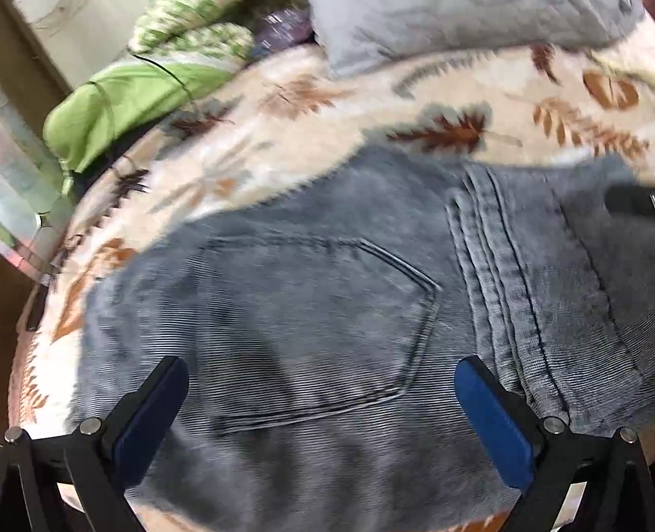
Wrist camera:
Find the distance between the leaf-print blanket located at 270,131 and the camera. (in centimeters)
36.5 cm
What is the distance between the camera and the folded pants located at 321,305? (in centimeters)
17.1 cm
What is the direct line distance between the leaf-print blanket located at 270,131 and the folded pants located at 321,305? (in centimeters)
28.0 cm
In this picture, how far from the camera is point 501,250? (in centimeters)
16.9 cm
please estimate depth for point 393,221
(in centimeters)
20.5 cm
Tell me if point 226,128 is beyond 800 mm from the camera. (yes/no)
no
